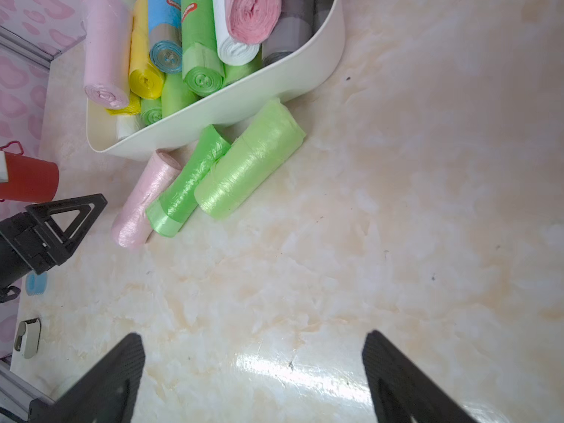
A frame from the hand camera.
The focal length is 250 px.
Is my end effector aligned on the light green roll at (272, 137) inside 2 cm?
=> No
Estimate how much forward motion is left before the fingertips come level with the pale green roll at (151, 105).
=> 31.2 cm
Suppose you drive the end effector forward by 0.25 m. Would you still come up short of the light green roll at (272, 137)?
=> No
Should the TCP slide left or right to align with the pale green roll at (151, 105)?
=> Left
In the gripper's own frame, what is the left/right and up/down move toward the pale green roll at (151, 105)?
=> Left by 14.0 cm / up by 4.7 cm
